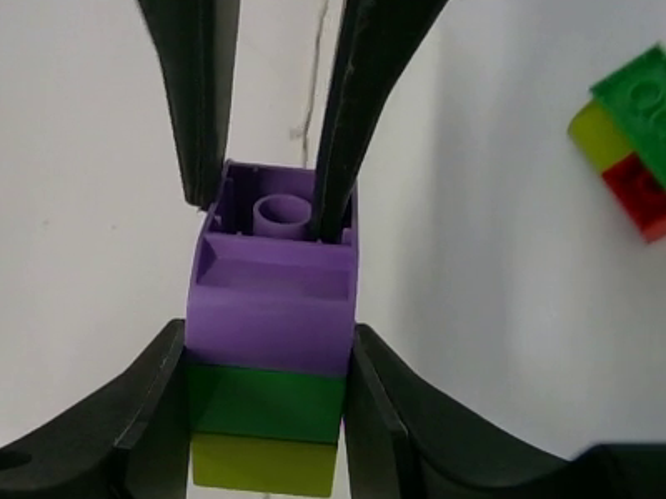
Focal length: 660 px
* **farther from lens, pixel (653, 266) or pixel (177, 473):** pixel (653, 266)
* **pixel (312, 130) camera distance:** 39.3cm
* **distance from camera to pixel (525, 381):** 29.5cm
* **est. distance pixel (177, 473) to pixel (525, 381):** 21.2cm
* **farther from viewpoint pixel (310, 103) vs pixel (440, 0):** pixel (310, 103)
